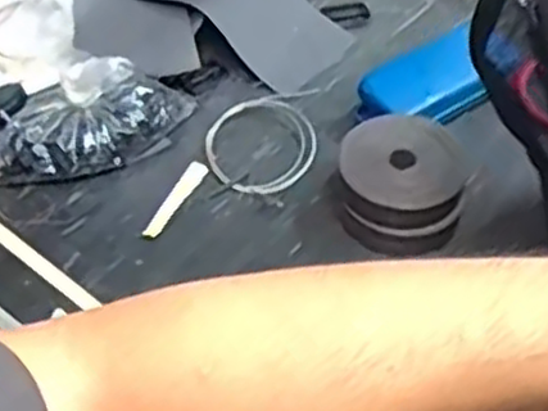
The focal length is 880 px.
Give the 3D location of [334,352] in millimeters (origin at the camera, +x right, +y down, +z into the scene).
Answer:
(20, 49, 290)

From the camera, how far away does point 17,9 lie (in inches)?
33.25

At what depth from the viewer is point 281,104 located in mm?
787

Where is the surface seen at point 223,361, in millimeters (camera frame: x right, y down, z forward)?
(-17, 53, 295)

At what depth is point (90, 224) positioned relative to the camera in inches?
28.53

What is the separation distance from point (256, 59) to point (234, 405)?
0.561 metres

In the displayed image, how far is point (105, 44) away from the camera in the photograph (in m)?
0.792

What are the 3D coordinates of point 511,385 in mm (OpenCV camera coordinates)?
(77, 59, 284)

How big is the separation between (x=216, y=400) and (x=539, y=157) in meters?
0.361

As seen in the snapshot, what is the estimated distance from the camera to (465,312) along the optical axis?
28.8 cm

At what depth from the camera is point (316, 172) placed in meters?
0.740

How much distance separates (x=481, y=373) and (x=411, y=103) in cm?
48.5

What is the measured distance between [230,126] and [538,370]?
1.709ft

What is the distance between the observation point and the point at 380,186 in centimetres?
69.0

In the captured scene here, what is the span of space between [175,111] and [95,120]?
0.233ft

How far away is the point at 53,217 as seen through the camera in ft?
2.360

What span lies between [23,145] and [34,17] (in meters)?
0.170

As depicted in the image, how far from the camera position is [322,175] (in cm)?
74.2
